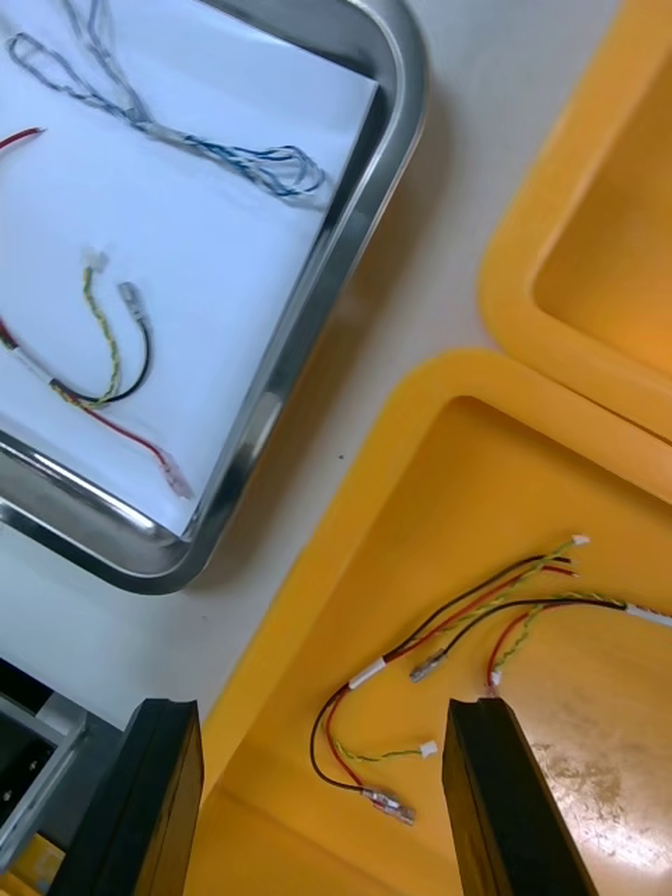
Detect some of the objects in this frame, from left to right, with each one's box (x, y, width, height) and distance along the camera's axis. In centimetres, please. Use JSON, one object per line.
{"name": "metal tray", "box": [0, 0, 427, 594], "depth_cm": 26.2}
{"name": "white paper sheet", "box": [0, 0, 375, 533], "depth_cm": 23.5}
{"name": "wire harness", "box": [0, 127, 193, 371], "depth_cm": 24.7}
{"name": "wire harness", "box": [7, 0, 319, 199], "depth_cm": 22.1}
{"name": "yellow plastic tray", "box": [188, 351, 484, 545], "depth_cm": 23.9}
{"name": "wire harness", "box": [309, 535, 363, 290], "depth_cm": 25.5}
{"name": "yellow plastic tray", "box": [482, 0, 190, 440], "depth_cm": 21.3}

